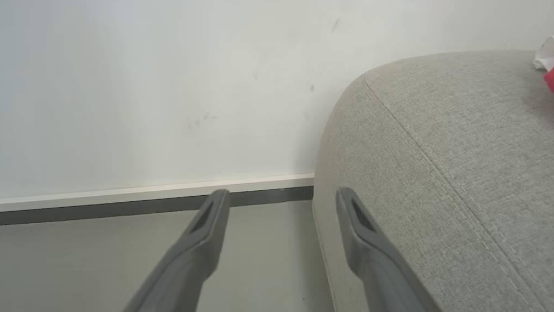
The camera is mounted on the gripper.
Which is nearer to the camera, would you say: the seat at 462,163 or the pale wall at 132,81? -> The seat.
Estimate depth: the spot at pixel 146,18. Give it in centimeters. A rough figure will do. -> About 37cm.
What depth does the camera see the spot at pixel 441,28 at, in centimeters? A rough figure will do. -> About 40cm.
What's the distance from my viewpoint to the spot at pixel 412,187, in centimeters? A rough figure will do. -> About 17cm.
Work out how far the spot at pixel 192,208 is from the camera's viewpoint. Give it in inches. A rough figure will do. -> About 22in.
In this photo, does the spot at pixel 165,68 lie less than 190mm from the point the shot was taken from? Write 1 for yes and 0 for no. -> 0
